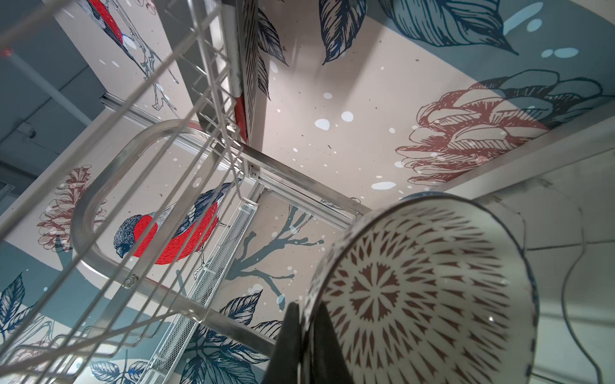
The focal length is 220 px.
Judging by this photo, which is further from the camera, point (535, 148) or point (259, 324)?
point (259, 324)

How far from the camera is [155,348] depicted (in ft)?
1.863

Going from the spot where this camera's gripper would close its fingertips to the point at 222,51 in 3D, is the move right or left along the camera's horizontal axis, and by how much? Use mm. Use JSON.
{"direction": "left", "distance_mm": 67}

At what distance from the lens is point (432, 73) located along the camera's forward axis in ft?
0.922

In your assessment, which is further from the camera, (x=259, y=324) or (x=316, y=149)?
(x=259, y=324)

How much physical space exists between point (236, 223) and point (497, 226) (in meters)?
0.643

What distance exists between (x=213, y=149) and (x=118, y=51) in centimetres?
52.8

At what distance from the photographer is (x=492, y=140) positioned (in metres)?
0.309

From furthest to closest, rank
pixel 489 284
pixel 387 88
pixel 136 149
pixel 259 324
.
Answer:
pixel 259 324
pixel 387 88
pixel 136 149
pixel 489 284

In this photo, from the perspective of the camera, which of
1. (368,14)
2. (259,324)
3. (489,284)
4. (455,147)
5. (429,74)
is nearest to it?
(489,284)

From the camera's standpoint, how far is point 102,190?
0.215 metres

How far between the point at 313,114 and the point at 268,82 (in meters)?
0.103

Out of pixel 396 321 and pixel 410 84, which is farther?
pixel 410 84

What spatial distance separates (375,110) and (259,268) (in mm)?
546

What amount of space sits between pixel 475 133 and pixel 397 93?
0.124m

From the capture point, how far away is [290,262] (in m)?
0.703

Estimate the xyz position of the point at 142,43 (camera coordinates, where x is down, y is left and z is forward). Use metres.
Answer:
(-0.298, 0.359, 0.469)

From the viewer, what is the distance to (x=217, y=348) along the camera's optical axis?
0.594m

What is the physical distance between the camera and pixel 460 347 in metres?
0.119

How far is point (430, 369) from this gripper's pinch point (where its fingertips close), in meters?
0.086

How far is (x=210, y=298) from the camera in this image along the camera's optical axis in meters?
0.590

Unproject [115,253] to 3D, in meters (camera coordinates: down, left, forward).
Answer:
(0.174, 0.550, 0.620)

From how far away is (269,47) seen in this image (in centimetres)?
35.5

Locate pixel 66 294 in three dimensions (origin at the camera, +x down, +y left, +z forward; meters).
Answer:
(0.261, 0.635, 0.569)

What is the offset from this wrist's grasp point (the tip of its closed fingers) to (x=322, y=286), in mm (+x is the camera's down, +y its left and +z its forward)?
(-17, -7, -15)

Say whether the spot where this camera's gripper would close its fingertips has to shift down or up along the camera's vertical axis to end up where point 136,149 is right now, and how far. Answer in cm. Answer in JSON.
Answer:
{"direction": "up", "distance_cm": 9.0}

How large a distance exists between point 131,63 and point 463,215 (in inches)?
29.44
